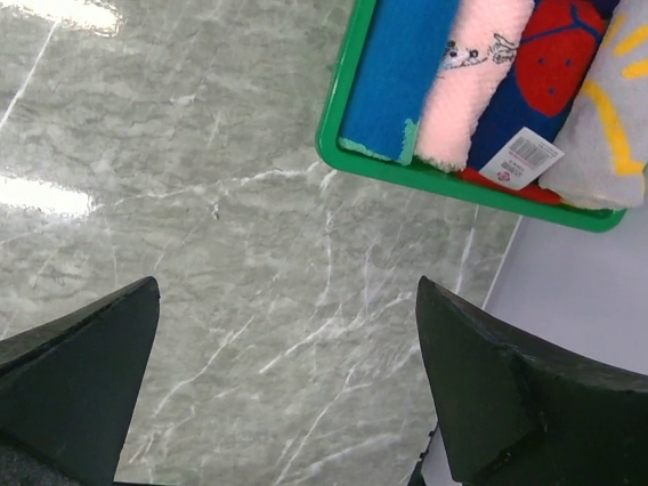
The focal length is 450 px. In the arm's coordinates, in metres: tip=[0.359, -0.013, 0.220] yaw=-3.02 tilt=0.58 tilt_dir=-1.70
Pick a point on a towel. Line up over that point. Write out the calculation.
Towel: at (495, 9)
Spot straight below the gripper: (254, 174)
Gap right in the image: about 0.155 m
Gap up in the image: about 0.112 m
Image right, in the arm's axes = (cos(yaw), sin(yaw)) = (cos(-3.02), sin(-3.02)) = (-0.993, -0.121)
Image up, in the arm's axes = (-sin(yaw), cos(yaw)) = (0.121, -0.993)
Move = gap right * image right + gap up * image up = 0.155 * (-0.993, -0.121) + 0.112 * (0.121, -0.993) = (-0.140, -0.130) m
New position = tip + move = (0.359, -0.013) + (-0.140, -0.130) = (0.219, -0.143) m
Length of the move = sqrt((-0.140)^2 + (-0.130)^2) = 0.191 m
Lined up already (within 0.02 m)? 0.191 >= 0.02, so no
